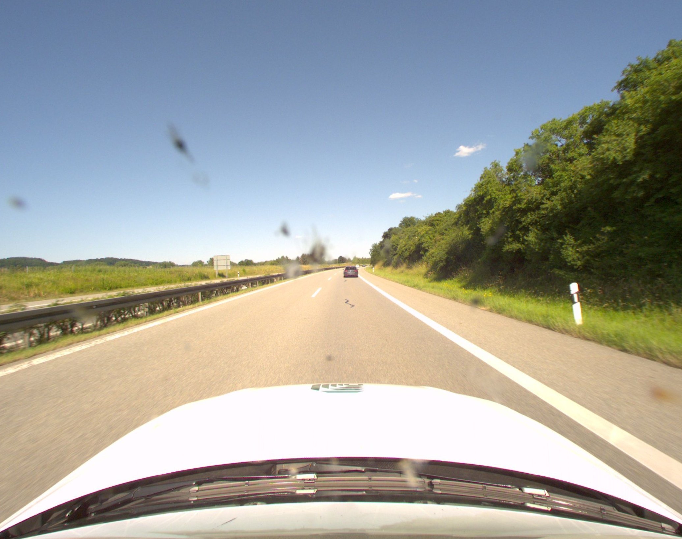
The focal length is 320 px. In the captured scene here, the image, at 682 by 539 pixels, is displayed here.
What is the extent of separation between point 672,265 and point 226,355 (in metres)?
12.1

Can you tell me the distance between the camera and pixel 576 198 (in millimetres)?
12574

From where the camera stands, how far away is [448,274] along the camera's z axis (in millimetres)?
26896

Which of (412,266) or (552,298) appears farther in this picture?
(412,266)

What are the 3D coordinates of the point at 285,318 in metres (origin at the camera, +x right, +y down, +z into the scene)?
(-1.66, 1.40, 9.39)

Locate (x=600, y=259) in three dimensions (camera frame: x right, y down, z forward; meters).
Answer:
(8.92, -0.34, 11.28)

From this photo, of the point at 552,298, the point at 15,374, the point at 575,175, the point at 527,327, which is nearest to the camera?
the point at 15,374

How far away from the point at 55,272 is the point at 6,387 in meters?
34.7

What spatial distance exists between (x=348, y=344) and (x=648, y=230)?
10.0 meters

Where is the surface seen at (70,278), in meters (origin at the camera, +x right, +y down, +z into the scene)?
(-24.54, 0.81, 28.32)

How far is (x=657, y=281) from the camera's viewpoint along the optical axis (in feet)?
30.6

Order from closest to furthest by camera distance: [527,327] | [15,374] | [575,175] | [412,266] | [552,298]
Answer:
[15,374] < [527,327] < [552,298] < [575,175] < [412,266]

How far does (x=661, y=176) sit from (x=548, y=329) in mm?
5848

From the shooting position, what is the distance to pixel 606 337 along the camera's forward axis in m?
6.18

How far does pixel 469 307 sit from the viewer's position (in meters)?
11.2

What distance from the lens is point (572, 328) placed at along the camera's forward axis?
272 inches

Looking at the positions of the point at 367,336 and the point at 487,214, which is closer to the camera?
the point at 367,336

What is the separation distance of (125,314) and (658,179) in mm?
16042

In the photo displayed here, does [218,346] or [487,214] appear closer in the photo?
[218,346]

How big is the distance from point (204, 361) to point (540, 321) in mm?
7571

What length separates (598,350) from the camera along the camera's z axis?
5648mm

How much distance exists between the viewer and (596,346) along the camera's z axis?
5.96 m

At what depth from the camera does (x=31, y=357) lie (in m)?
5.31
